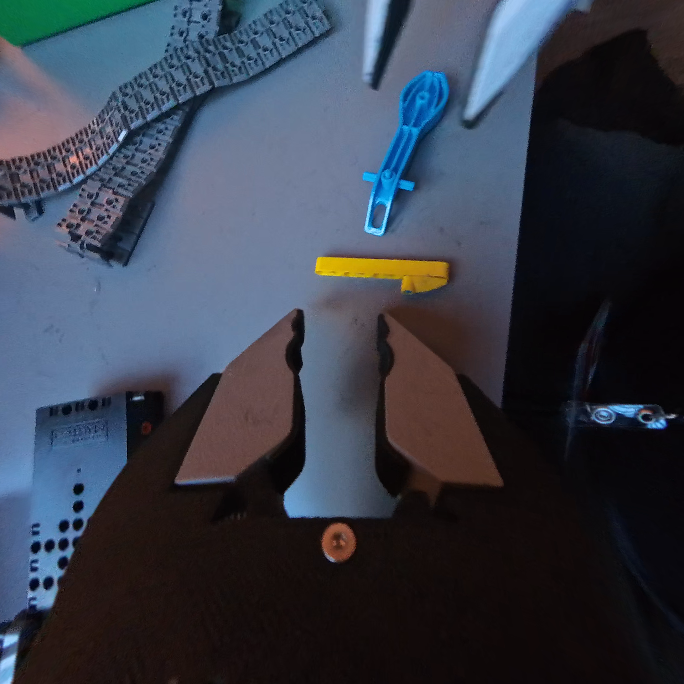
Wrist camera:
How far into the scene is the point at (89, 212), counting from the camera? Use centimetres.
17.9 centimetres
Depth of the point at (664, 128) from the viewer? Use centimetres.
37.9 centimetres
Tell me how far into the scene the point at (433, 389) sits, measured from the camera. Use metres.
0.088 metres
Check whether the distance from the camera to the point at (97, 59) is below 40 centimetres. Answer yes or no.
yes
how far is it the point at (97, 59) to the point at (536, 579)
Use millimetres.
383 millimetres
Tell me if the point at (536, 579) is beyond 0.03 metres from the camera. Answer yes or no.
yes
